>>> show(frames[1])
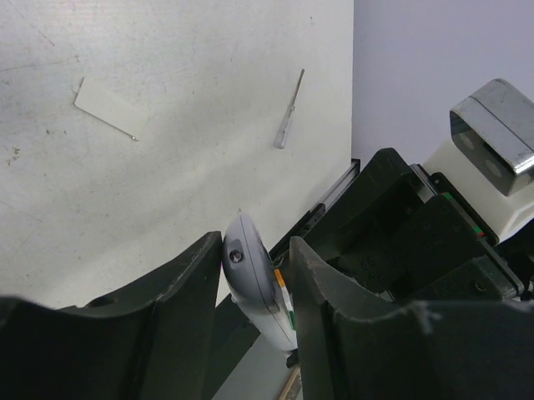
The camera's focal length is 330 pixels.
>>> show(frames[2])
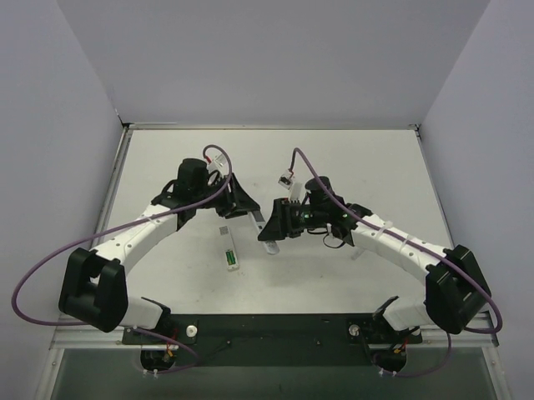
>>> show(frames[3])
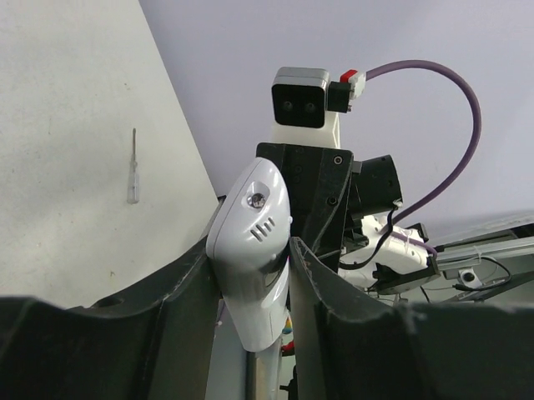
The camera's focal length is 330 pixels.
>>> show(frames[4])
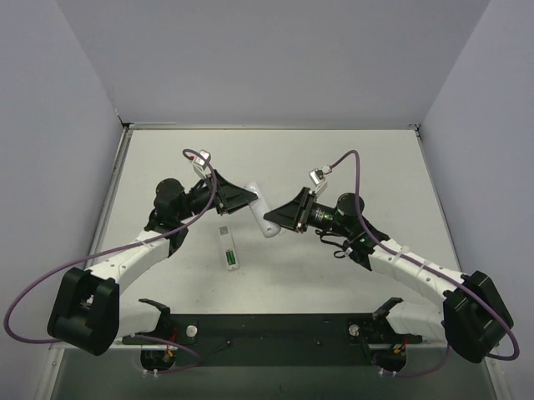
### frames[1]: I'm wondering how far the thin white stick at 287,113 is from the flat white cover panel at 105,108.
I get 289 mm.

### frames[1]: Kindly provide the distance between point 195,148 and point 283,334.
~238 mm

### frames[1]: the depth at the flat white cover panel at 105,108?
Around 253 mm.

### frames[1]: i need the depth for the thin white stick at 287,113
Approximately 488 mm.

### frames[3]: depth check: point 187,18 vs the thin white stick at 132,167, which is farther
I think point 187,18.

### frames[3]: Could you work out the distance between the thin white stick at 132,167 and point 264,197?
Around 446 mm.

